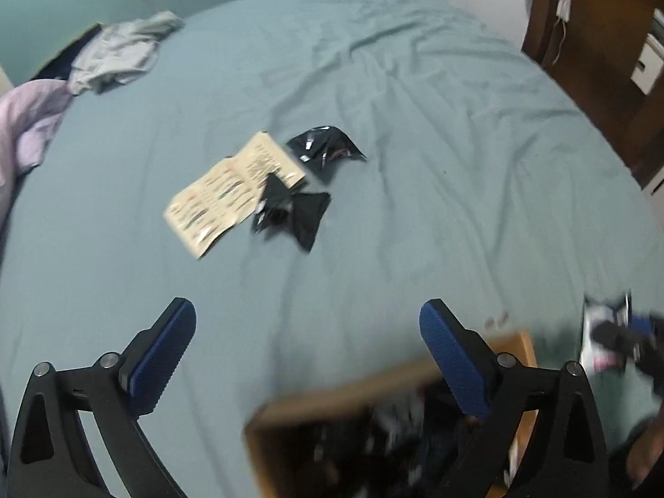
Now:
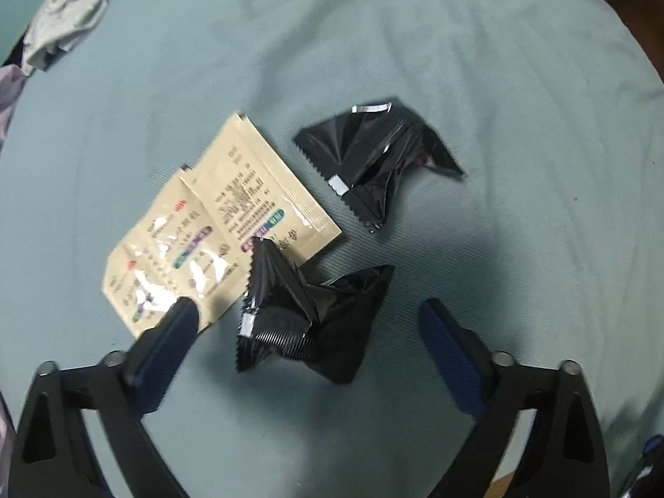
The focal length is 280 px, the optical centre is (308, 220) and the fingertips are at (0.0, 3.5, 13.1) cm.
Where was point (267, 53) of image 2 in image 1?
[277, 107]
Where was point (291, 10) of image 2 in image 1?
[290, 85]
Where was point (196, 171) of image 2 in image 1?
[236, 157]
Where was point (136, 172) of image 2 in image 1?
[196, 158]
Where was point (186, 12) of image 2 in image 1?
[225, 76]
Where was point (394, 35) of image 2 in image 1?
[342, 99]
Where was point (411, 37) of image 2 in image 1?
[351, 100]
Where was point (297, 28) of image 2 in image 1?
[293, 96]
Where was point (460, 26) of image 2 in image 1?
[379, 93]
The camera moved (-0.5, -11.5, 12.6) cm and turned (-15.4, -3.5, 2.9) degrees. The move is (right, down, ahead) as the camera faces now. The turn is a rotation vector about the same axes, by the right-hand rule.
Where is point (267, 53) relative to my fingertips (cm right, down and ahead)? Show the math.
Match in image 1: (277, 107)
Lens distortion: too large to triangulate
Estimated depth: about 15.7 cm
Right of the camera: about -2.7 cm
Down from the camera: about -10.8 cm
Offset = (right, down, depth) - fingertips = (-2.7, -10.8, 15.7) - (0.0, 3.5, 13.1) = (-2.7, -14.3, 2.6) cm
Between the fingers? no
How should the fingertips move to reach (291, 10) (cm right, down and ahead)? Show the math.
Match in image 1: (290, 85)
Lens distortion: too large to triangulate
Estimated depth: about 16.4 cm
Right of the camera: about -1.3 cm
Down from the camera: about -15.5 cm
Offset = (right, down, depth) - fingertips = (-1.3, -15.5, 16.4) - (0.0, 3.5, 13.1) = (-1.3, -19.0, 3.3) cm
Between the fingers? no
